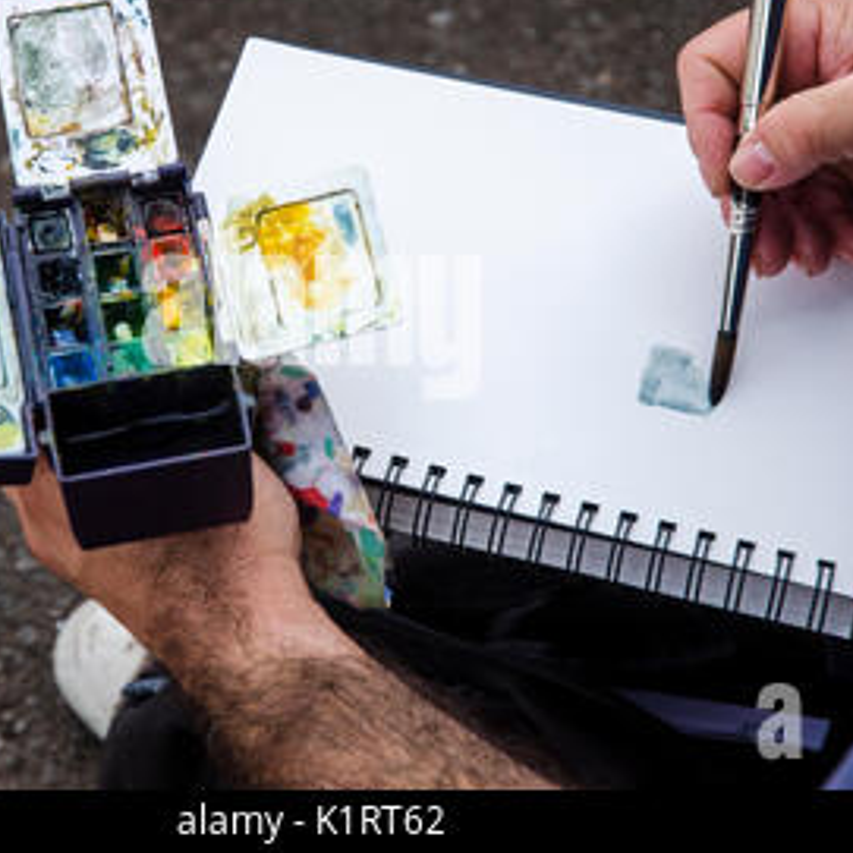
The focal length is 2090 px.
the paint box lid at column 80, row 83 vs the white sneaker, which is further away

The white sneaker

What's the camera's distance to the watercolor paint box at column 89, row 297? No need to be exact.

66cm

